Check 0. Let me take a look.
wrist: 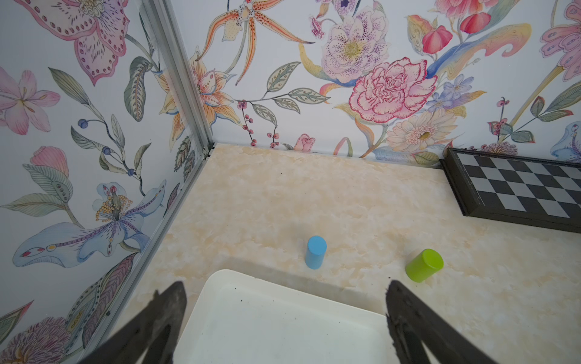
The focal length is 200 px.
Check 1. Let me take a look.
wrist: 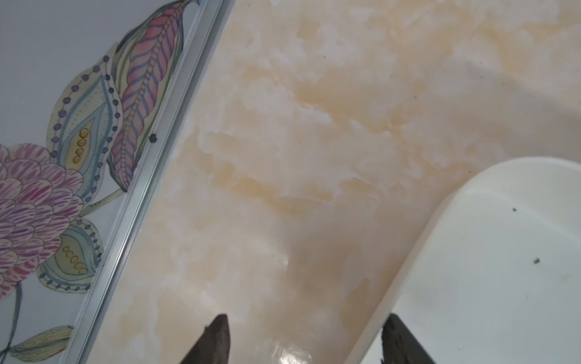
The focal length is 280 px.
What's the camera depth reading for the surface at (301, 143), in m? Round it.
Maybe 0.14 metres.
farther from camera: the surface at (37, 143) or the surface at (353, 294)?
The surface at (37, 143) is further away.
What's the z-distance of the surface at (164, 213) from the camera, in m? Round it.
Somewhere near 0.16 metres.
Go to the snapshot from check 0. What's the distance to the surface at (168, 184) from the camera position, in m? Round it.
Around 0.47 metres.
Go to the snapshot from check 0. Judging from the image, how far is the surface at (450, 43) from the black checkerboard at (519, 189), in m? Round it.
Roughly 0.31 metres.
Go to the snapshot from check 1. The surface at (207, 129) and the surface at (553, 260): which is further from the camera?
Probably the surface at (207, 129).
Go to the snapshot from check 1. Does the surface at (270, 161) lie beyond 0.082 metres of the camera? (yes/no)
yes
